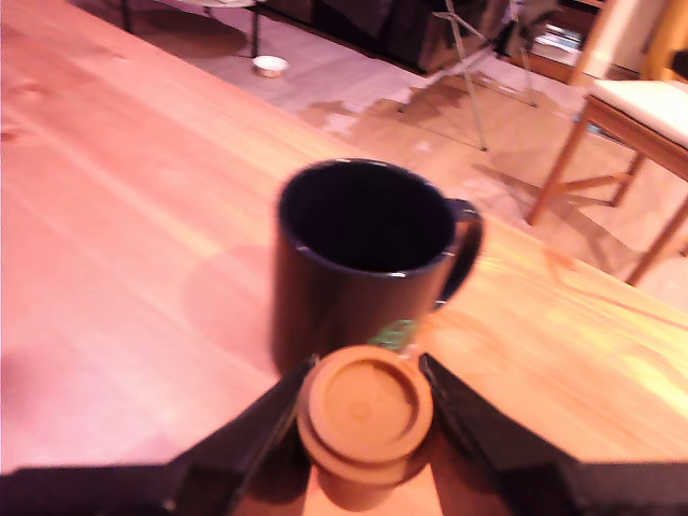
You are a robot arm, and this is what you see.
Input: By the rule that equal-sized things look smaller with distance, which of two equal-sized objects at these positions would seem largest, the tan coffee capsule at (363, 416) or the mug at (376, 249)?
Output: the tan coffee capsule
Input: If someone viewed this photo upside down, would the mug look lower than the tan coffee capsule at (363, 416) to them?
Output: yes
